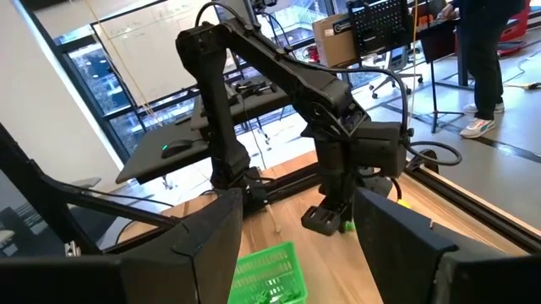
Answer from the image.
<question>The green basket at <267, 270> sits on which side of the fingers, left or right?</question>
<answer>left</answer>
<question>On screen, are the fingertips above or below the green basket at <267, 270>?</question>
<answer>above</answer>
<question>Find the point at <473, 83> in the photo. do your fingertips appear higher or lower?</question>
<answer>lower</answer>
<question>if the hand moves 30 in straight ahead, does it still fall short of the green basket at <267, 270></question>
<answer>no</answer>
